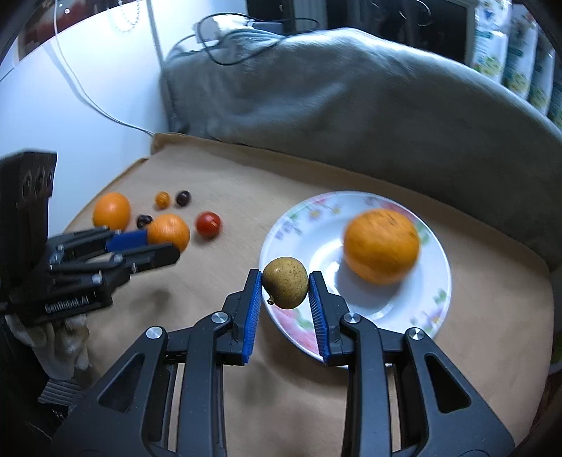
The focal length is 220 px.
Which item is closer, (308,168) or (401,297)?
(401,297)

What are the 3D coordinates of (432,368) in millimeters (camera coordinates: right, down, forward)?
(53, 51, 49)

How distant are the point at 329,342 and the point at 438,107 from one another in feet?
0.75

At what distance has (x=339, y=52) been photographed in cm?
17.7

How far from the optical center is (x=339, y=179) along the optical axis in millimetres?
274

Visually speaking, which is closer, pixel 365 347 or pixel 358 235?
pixel 365 347

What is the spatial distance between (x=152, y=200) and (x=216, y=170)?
0.397 ft

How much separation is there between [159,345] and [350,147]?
257 millimetres

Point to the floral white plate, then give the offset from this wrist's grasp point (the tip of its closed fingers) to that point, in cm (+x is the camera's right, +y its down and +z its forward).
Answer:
(291,225), offset (0.8, -3.3, 8.9)

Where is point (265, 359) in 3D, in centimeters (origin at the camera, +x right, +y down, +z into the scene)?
(-1.5, 11.6, 15.7)

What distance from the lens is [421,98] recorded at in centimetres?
15.9

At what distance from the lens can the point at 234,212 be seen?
27.3cm

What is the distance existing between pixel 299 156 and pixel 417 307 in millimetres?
242

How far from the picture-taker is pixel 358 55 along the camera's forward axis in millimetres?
167

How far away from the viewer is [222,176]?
1.066ft

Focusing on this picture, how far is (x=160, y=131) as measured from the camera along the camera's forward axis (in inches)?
16.51

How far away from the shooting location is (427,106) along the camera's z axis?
161 mm

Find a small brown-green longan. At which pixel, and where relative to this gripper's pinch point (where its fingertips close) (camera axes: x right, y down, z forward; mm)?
(285,287), offset (0, -2, -20)

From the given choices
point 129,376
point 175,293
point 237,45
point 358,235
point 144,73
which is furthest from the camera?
point 144,73
